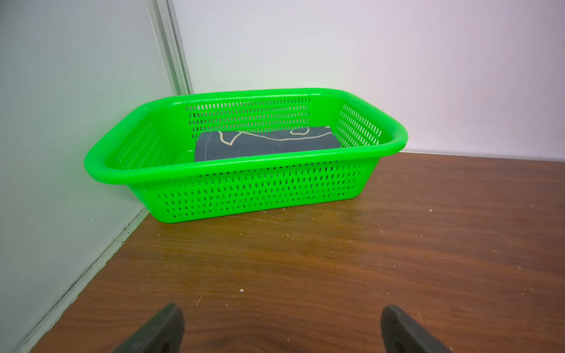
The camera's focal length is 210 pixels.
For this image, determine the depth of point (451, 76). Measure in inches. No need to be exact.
16 inches
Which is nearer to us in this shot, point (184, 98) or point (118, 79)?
point (118, 79)
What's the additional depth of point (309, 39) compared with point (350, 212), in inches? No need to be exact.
5 inches
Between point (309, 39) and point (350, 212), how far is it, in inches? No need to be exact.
12 inches
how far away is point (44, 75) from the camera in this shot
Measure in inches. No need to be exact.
8 inches
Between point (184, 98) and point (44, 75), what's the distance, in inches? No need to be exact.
7 inches
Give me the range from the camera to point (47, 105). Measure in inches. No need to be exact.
8 inches
